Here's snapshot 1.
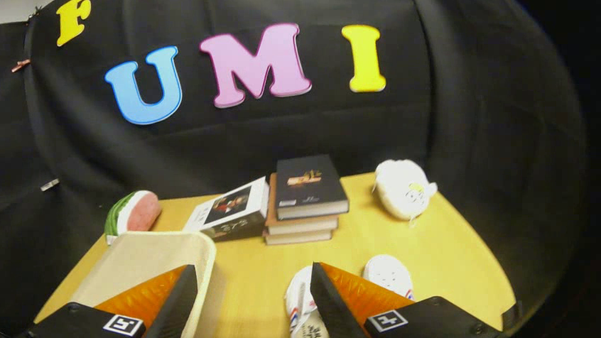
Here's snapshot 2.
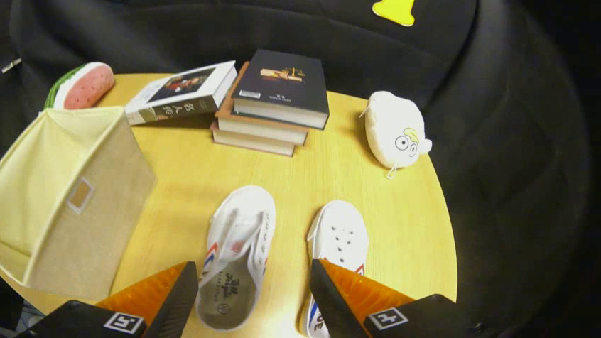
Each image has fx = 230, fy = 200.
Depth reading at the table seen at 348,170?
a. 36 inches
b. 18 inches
b.
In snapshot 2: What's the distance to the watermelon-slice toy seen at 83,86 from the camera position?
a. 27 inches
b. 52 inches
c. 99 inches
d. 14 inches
d.
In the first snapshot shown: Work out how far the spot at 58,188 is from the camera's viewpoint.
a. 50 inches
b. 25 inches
b.
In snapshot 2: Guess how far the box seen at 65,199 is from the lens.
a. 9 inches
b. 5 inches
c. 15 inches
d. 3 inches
b.
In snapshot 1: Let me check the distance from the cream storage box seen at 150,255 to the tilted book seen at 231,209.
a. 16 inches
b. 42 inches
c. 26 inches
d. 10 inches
d.
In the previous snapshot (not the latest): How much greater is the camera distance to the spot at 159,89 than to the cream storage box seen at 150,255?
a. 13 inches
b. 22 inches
a.
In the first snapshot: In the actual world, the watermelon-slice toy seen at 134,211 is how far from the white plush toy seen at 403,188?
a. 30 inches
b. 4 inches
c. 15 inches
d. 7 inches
a.
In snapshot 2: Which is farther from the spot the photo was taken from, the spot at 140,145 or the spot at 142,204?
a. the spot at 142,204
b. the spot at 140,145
b.
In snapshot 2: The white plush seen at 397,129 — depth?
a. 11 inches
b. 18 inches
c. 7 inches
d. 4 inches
b.
